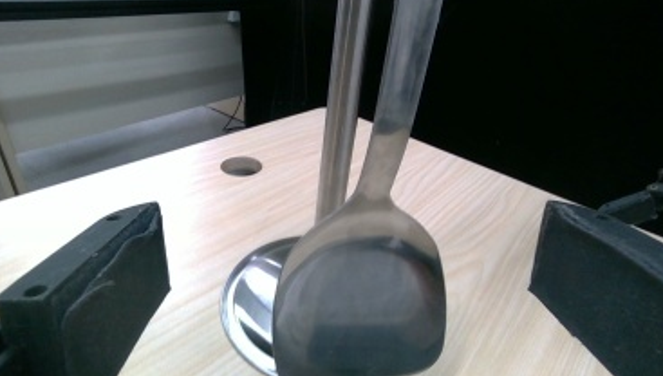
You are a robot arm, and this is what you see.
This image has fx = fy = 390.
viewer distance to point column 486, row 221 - 41.7 cm
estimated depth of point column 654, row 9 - 72.1 cm
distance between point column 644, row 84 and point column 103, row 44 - 150.2 cm
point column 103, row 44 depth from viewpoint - 130.7 cm
